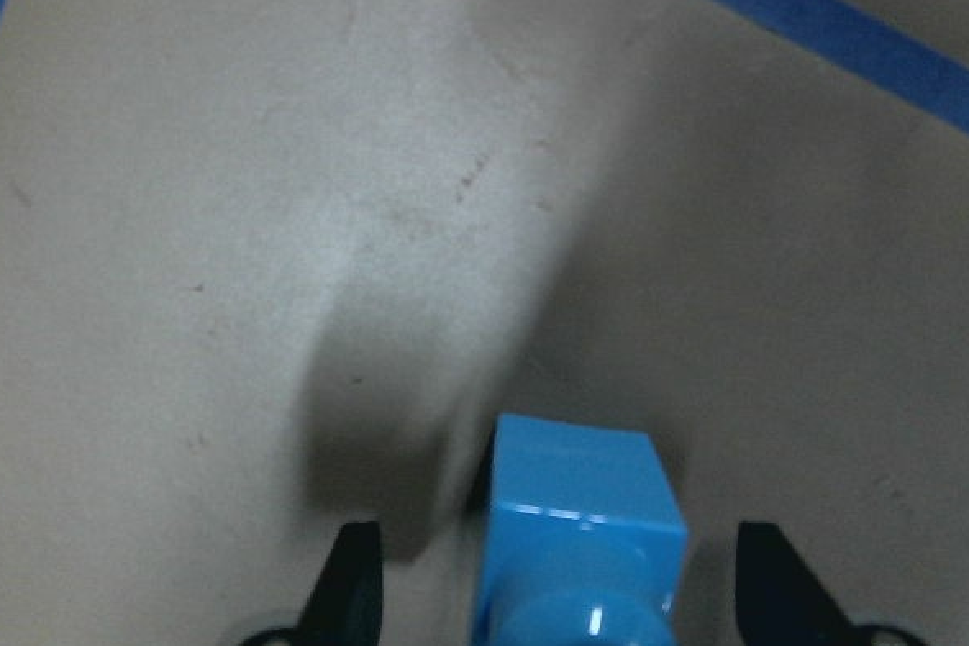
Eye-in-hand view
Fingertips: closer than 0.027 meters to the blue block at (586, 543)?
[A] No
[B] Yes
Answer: A
